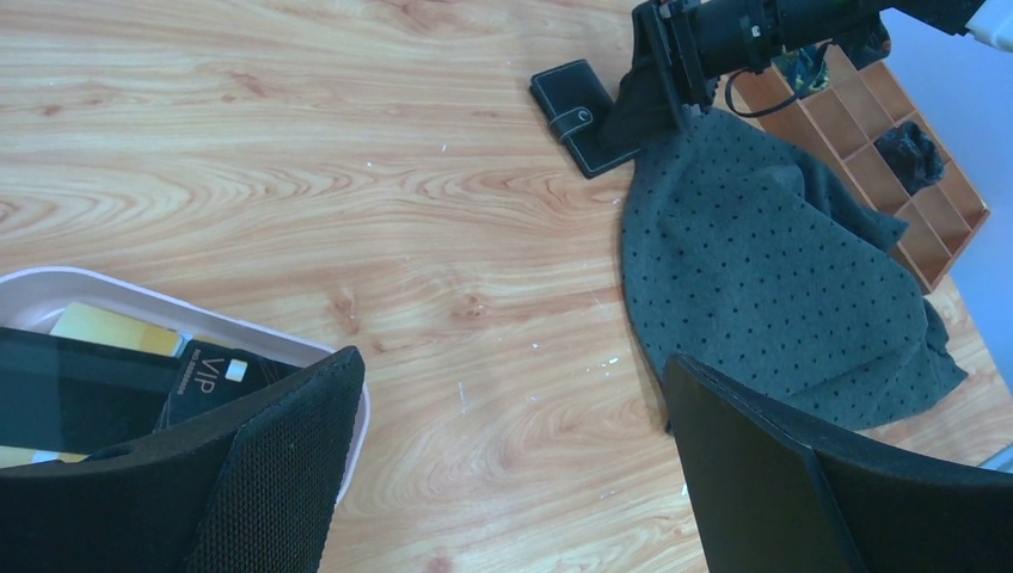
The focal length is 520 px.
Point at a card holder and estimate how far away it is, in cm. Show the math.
Position in the image: (568, 90)
Edge pixels: (554, 68), (611, 168)
Size in the image = sqrt((611 - 554)^2 + (168 - 68)^2) = 115 px
Real size: about 10.7 cm
Distance from the camera = focal length * real size / size in the image = 520 * 10.7 / 115 = 48.4 cm
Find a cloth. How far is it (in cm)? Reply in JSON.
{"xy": [906, 146], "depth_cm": 59.8}
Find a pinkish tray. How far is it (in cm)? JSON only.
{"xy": [40, 289], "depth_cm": 25.7}
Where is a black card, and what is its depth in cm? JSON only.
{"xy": [222, 373], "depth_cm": 28.4}
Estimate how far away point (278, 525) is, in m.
0.097
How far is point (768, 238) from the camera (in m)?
0.452
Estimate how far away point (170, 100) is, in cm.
33.9
